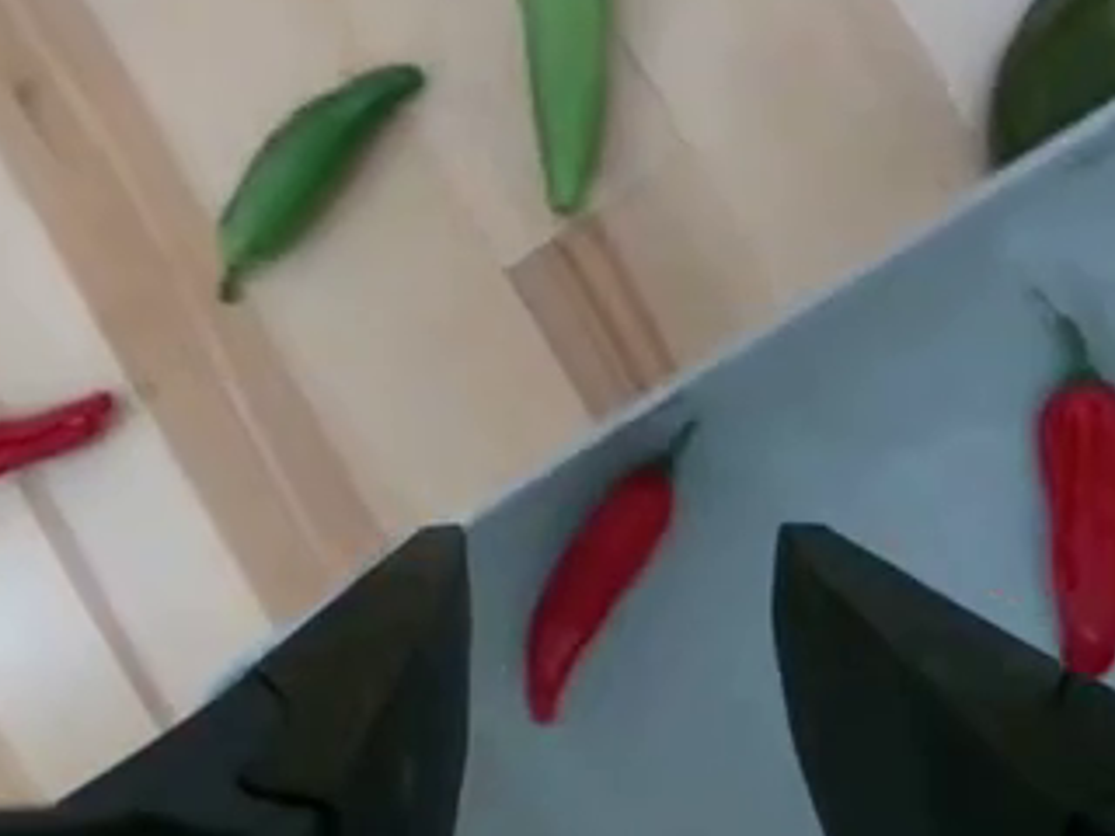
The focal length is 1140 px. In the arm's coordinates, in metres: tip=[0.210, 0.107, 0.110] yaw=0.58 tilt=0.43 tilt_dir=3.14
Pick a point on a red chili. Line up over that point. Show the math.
Red chili: pixel (628, 520)
Spot straight below the gripper: (782, 418)
Gap right in the image ≈ -0.026 m
Gap up in the image ≈ -0.019 m
Image right, in the arm's axes = (cos(yaw), sin(yaw)) = (cos(0.58), sin(0.58)) = (0.836, 0.548)
Image up, in the arm's axes = (-sin(yaw), cos(yaw)) = (-0.548, 0.836)
Move = gap right × image right + gap up × image up = -0.026 × (0.836, 0.548) + (-0.019) × (-0.548, 0.836) = (-0.011, -0.030) m
Goal = tip + move = (0.210, 0.107) + (-0.011, -0.030) = (0.199, 0.077) m
Length of the move = √((-0.011)² + (-0.030)²) = 0.032 m
Lined up already (within 0.02 m)? 0.032 ≥ 0.02, so no
